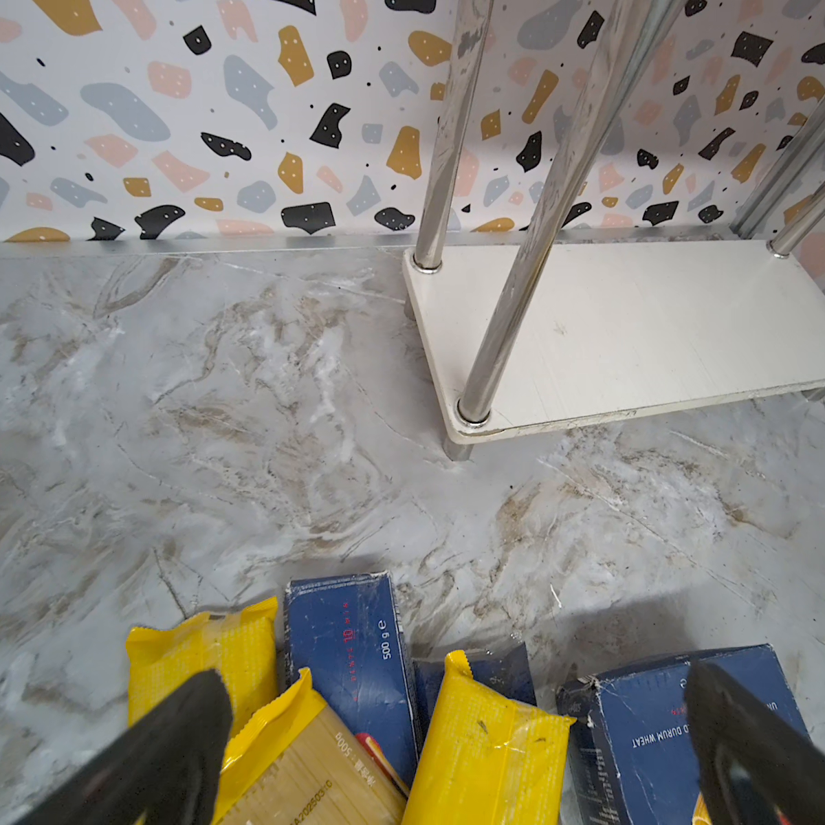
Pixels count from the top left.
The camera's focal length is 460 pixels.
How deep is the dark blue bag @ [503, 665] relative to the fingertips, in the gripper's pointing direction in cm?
15.7 centimeters
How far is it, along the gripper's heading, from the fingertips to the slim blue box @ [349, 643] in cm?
14.8 centimeters
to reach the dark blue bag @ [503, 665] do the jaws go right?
yes
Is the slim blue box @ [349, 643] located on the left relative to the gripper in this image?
yes
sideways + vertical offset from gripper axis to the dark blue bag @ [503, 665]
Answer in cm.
right: 3.1 centimeters / down: 19.5 centimeters
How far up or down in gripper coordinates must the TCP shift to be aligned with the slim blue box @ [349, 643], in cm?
down: 16.4 centimeters
